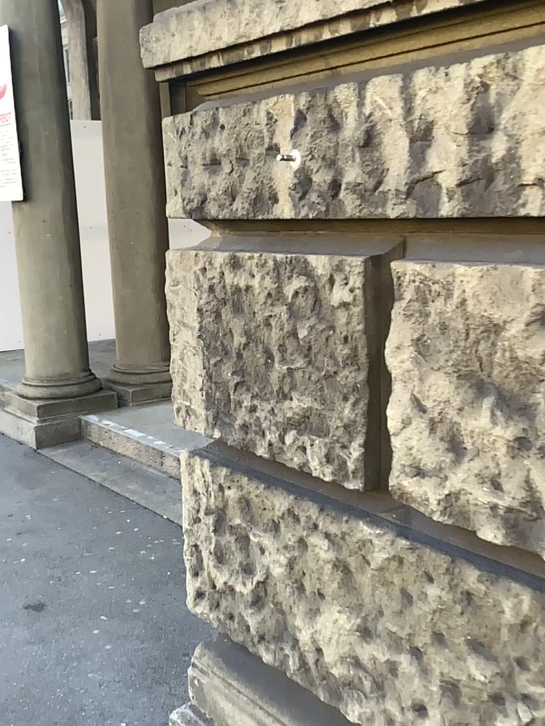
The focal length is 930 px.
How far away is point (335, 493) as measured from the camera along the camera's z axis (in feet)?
6.22

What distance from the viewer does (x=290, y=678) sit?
7.06ft

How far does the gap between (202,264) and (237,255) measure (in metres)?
0.15

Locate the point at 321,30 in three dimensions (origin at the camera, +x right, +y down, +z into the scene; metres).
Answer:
(0.09, -0.61, 1.74)

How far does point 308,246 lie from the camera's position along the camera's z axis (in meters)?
1.90

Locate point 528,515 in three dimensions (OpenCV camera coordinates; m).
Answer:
(0.40, 0.24, 1.47)

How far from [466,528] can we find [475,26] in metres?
0.81

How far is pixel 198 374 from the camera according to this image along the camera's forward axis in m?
2.24

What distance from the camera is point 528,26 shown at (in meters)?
1.43

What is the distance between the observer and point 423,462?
1.66m

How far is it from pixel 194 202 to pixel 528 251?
3.01 feet

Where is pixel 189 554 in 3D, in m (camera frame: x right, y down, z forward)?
(-0.21, 0.49, 2.35)

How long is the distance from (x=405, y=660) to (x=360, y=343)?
610mm

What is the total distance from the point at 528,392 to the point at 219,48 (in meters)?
1.00

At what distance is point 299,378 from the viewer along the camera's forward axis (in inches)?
75.8

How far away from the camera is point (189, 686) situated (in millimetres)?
2489

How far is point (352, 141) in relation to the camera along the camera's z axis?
5.63ft
